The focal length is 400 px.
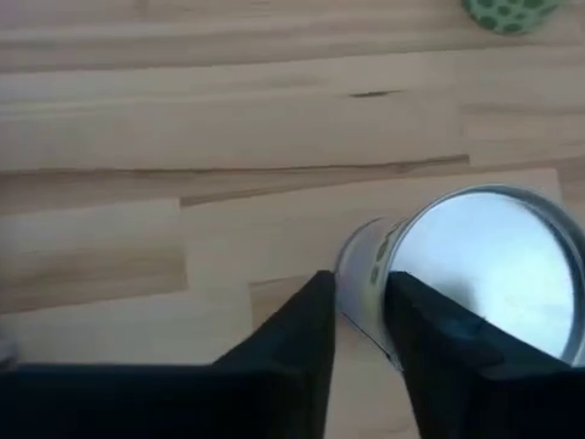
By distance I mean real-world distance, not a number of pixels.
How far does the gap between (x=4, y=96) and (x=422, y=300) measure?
234 millimetres

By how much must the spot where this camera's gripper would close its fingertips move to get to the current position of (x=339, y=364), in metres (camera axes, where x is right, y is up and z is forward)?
(0.004, -0.056, 0.098)

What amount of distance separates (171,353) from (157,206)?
75 millimetres

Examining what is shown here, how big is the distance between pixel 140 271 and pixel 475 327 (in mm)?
179

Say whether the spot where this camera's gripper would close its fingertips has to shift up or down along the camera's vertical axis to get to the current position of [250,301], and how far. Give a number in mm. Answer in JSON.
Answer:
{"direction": "down", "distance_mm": 23}

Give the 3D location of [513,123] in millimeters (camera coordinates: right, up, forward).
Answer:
(126, 55, 213)

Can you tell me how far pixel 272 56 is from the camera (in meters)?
0.215

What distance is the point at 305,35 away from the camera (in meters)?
0.216

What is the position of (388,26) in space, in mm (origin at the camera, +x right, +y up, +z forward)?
(54, 108, 216)

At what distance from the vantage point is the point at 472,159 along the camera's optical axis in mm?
211

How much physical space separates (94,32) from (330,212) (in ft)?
0.512

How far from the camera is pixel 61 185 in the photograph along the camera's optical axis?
213mm

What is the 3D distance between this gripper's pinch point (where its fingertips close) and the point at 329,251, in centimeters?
10.1

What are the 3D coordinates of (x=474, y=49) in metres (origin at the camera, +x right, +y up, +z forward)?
(0.104, 0.097, 0.215)

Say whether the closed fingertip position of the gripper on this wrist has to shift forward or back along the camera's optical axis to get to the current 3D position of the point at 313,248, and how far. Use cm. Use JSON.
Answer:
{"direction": "forward", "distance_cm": 10.1}

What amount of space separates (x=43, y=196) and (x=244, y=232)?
10.3 centimetres

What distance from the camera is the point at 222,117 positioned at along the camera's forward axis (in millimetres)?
214

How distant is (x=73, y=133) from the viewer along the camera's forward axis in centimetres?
21.4

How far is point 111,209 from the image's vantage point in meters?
0.212

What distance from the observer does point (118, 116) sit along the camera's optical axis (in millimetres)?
215

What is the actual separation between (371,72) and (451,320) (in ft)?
0.574

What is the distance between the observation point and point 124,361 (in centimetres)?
20.6
